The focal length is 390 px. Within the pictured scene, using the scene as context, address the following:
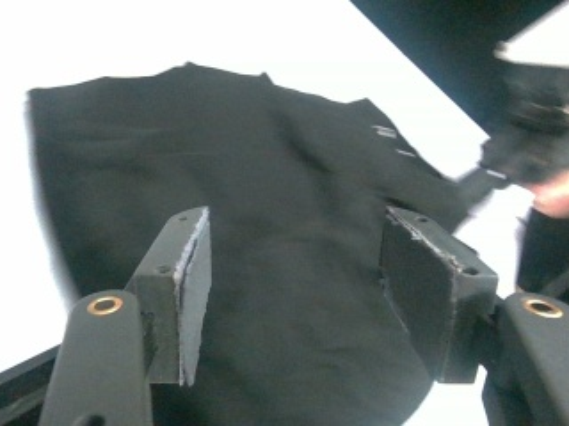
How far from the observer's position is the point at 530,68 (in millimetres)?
288

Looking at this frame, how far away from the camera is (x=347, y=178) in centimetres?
30.5

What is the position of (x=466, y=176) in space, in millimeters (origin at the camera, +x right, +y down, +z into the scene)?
(141, -28, 307)

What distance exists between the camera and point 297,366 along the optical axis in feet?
0.664

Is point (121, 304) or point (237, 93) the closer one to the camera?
point (121, 304)

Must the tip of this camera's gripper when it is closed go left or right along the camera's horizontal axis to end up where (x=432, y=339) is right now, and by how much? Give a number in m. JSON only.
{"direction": "right", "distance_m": 0.027}

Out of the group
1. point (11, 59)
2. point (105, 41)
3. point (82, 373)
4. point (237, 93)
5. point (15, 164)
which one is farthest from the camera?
point (237, 93)

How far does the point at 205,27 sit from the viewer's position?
318 mm

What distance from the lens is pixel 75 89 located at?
8.37 inches

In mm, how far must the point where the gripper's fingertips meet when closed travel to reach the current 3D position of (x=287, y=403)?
115

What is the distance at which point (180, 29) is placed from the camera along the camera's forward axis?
297mm

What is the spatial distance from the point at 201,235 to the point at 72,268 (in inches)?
4.09

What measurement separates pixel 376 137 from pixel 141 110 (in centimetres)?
21.9

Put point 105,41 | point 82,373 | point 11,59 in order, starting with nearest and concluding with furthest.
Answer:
point 82,373, point 11,59, point 105,41

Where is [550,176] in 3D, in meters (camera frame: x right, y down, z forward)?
(0.193, -0.027, 0.290)

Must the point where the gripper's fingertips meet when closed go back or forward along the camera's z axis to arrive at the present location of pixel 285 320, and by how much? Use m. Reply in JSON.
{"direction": "forward", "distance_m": 0.099}

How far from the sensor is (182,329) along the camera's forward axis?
7.4 cm

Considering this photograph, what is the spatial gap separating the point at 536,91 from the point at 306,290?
230mm

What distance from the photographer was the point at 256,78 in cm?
31.3

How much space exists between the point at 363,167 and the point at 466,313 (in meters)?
0.262

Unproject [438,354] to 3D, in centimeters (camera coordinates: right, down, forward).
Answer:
(3.0, 2.8, 7.7)

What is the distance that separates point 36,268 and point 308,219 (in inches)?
6.35

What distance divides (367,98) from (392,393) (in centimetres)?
28.7

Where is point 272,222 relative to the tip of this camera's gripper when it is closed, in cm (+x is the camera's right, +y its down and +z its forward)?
(-1.1, -0.1, 13.1)

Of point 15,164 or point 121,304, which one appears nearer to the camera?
point 121,304

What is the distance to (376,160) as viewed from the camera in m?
0.343
